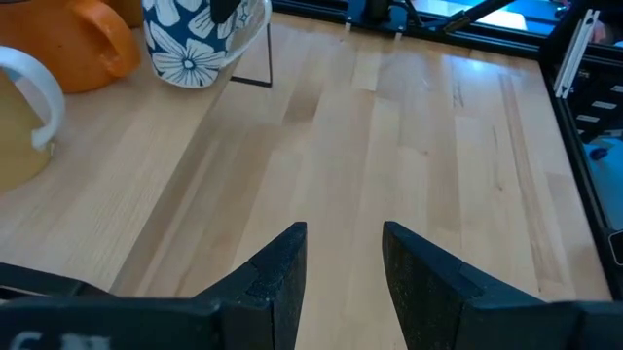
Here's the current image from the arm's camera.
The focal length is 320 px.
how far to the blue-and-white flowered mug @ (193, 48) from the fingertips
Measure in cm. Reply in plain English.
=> From the fingertips, the distance to the blue-and-white flowered mug @ (193, 48) comes to 25.1 cm.
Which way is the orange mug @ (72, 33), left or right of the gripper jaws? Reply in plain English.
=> To line up with the orange mug @ (72, 33), the gripper must shift left.
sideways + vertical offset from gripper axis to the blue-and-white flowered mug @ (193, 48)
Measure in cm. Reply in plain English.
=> To center the blue-and-white flowered mug @ (193, 48) on the tool axis, the gripper moves 12.0 cm left and 7.0 cm up.
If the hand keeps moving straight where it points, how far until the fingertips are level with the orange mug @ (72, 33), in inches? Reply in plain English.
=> In the pointing direction, the distance still to close between the jaws and the orange mug @ (72, 33) is 7.6 in.
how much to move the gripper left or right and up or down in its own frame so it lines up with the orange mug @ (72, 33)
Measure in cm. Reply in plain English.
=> In the end effector's frame, pointing the fingers straight at the orange mug @ (72, 33) calls for a shift of 21.7 cm left and 8.1 cm up.
